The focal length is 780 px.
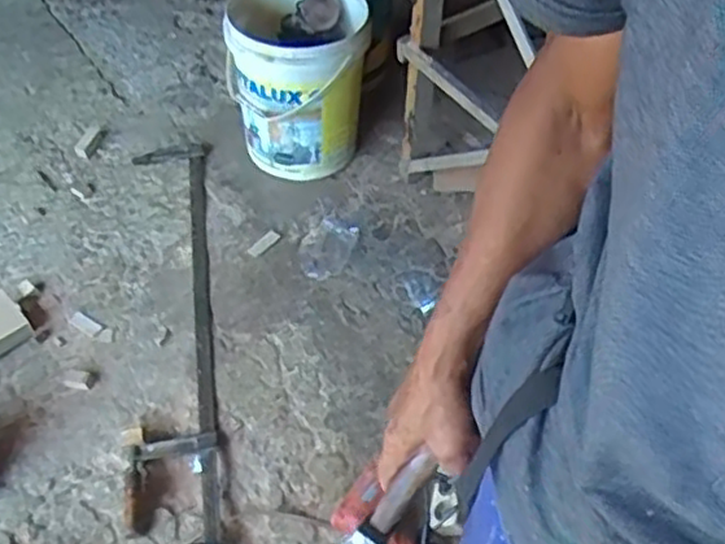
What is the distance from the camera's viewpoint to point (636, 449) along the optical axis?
12.47 inches

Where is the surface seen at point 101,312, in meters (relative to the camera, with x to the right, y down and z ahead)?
(-0.527, 0.082, 1.593)

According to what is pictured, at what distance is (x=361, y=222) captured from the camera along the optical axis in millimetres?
1753

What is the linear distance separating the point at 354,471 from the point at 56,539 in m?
0.511

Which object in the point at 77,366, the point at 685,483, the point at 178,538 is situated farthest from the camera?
the point at 77,366

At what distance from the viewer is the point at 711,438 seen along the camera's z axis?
0.302 metres

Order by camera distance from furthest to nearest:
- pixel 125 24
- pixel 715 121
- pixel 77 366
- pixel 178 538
pixel 125 24
pixel 77 366
pixel 178 538
pixel 715 121

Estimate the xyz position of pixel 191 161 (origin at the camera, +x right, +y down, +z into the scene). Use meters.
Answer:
(-0.409, -0.263, 1.885)

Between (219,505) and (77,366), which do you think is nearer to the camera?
(219,505)

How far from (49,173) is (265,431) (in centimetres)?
88.7

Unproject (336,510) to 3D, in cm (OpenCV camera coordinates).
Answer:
(-4.2, 39.0, 126.9)

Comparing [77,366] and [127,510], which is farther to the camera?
[77,366]

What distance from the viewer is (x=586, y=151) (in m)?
0.493

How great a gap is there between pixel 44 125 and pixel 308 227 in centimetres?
74.4

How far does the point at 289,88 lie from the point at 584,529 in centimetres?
138.8

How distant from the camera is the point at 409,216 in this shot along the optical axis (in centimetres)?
177.3

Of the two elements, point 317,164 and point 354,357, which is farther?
point 317,164

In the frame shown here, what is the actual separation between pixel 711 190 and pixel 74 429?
1377 millimetres

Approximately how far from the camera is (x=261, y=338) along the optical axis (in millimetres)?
1552

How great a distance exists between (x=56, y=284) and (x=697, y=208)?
1577mm

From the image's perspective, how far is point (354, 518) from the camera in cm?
125.5

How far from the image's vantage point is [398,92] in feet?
6.619

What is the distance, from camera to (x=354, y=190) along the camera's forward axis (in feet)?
5.983
